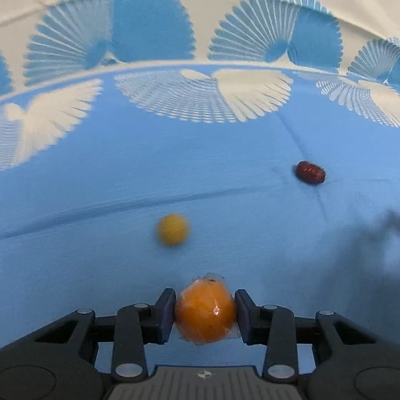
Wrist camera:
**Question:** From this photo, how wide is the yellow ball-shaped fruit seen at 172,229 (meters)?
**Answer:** Best guess: 0.028 m.

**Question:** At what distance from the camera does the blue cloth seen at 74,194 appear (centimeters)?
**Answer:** Roughly 24.1 cm.

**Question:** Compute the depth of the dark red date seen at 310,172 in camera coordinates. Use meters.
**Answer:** It's about 0.251 m away.

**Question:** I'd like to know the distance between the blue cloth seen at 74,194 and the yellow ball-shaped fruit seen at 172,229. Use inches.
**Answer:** Somewhere around 4.6 in.

